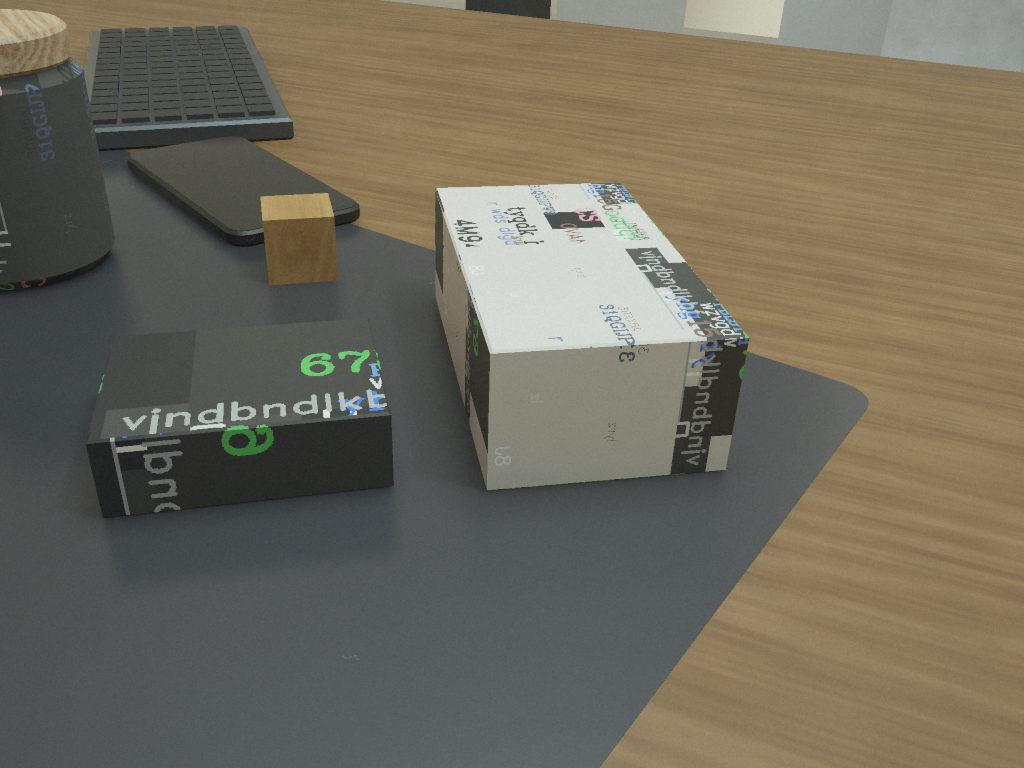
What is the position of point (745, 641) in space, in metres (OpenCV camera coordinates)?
(0.062, 0.068, 0.254)

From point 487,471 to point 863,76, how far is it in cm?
67.7

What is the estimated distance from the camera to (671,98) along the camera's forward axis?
74.2 centimetres

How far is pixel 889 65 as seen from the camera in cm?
87.0

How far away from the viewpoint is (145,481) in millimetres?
284

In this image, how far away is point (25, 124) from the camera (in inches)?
15.20

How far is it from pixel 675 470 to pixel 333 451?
110 millimetres

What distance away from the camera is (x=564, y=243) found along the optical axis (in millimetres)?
352

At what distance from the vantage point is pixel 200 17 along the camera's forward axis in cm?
95.5

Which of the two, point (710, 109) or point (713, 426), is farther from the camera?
point (710, 109)

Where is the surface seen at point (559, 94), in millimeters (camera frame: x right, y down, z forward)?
(37, -223, 741)

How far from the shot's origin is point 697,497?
30.7 cm

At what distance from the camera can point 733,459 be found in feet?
1.07

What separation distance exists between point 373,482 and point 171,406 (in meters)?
0.07

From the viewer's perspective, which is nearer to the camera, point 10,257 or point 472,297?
point 472,297

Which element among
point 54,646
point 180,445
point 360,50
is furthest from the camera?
point 360,50

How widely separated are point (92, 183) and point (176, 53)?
367 mm
